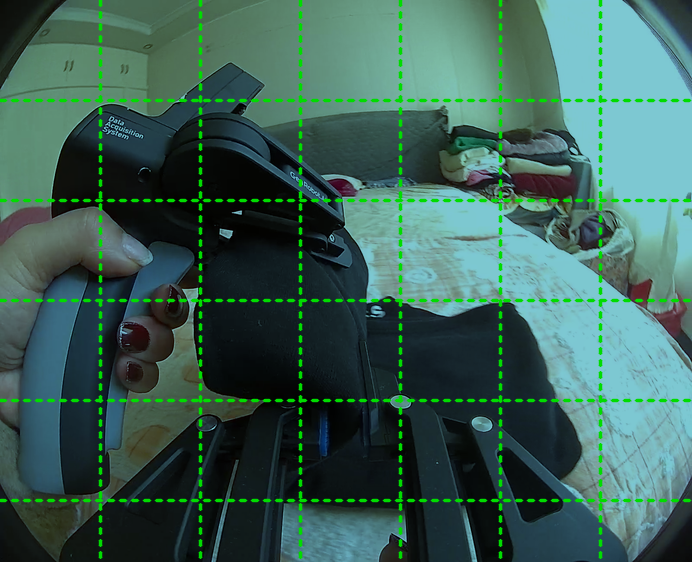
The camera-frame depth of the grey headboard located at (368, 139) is 1834 mm.
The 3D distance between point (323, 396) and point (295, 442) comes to 18 mm.
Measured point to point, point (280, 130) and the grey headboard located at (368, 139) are 729 mm apart.
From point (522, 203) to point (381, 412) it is 1708 mm.
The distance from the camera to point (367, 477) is 150 mm.
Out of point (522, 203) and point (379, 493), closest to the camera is point (379, 493).
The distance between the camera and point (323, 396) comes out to 77 mm.
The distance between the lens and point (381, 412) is 75 mm.
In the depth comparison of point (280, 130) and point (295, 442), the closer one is point (295, 442).
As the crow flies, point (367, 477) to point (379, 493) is 15 mm.
